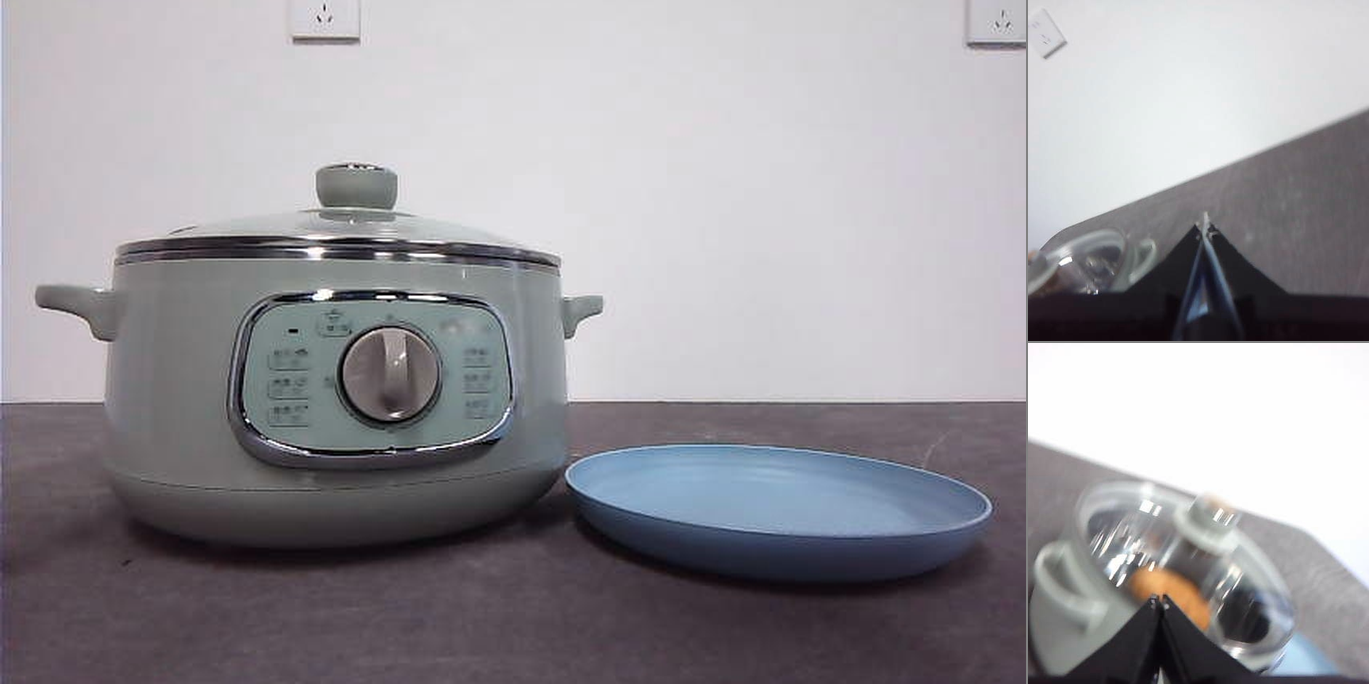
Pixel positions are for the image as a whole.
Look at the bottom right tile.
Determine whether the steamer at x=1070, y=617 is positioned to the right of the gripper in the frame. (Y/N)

N

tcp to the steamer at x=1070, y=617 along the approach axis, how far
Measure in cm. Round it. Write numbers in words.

thirteen centimetres

